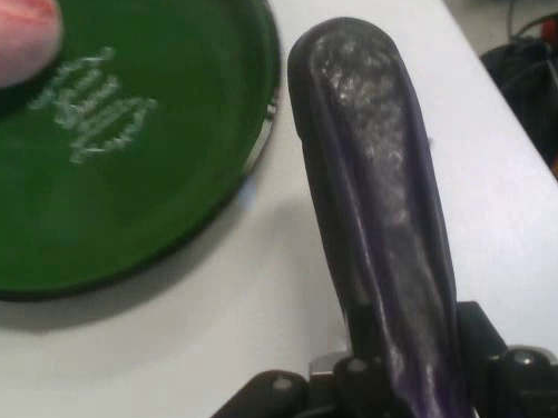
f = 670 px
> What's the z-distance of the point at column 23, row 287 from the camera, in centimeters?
31.4 centimeters.
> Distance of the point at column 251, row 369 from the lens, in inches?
12.2 inches.
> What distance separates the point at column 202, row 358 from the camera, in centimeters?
31.5 centimeters.
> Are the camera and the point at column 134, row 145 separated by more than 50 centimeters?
No.
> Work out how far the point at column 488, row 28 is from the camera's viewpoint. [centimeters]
111.7 centimeters.
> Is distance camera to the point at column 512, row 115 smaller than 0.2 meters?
No.
